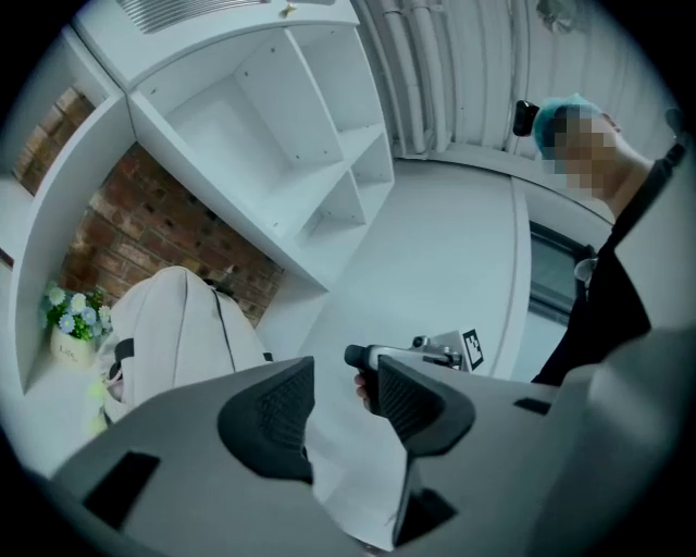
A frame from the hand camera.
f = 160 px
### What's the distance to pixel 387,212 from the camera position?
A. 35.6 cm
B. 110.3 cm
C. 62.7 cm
B. 110.3 cm

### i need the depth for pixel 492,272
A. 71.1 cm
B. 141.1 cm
A. 71.1 cm

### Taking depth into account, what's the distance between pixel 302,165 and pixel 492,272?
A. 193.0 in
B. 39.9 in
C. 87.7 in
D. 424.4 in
B. 39.9 in

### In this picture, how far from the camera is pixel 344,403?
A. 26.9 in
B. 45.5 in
A. 26.9 in

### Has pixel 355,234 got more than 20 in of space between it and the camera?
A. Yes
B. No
A. Yes

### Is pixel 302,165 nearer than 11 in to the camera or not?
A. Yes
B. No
B. No

